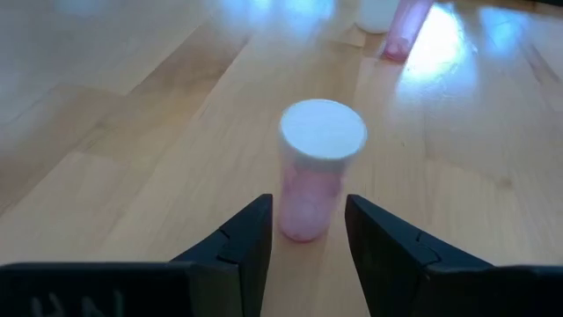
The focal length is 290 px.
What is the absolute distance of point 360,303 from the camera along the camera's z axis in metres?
0.112

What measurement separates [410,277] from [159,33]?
0.253m

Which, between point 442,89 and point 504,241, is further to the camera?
point 442,89

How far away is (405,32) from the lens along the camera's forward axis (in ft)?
0.719

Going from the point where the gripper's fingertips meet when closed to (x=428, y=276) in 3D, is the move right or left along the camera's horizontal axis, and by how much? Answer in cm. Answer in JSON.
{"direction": "right", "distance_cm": 1.8}

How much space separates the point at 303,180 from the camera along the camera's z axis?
9.3 centimetres

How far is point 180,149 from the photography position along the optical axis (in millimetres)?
157

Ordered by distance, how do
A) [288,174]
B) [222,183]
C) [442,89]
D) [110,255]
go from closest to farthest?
1. [288,174]
2. [110,255]
3. [222,183]
4. [442,89]

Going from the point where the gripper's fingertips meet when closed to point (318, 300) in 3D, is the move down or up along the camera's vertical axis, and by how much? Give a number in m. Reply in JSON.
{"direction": "down", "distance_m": 0.036}

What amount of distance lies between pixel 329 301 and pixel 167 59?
0.641 feet

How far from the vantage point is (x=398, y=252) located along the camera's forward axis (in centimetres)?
6.5

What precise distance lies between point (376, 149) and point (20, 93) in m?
0.222

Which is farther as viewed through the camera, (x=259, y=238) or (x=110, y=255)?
(x=110, y=255)

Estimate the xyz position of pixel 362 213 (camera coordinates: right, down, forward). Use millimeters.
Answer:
(24, 16, 86)

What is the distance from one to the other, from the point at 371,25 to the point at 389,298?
0.248m

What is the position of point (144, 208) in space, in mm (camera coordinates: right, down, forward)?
(-65, 22, 132)

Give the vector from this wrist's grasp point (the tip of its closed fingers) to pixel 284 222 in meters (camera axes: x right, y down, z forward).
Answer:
(-0.010, 0.007, 0.012)

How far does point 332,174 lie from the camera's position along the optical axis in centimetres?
9.0

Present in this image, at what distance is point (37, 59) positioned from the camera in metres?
0.200

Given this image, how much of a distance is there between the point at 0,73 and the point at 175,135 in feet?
0.445

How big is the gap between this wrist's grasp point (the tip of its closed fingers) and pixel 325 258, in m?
0.028

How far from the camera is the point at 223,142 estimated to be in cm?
16.2

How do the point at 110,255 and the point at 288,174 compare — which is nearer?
the point at 288,174

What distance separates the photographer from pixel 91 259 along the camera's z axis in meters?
0.116

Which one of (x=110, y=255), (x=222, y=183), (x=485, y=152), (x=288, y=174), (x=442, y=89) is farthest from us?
(x=442, y=89)

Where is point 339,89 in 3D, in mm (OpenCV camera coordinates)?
(40, -51, 202)

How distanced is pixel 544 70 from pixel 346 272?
25.9 cm
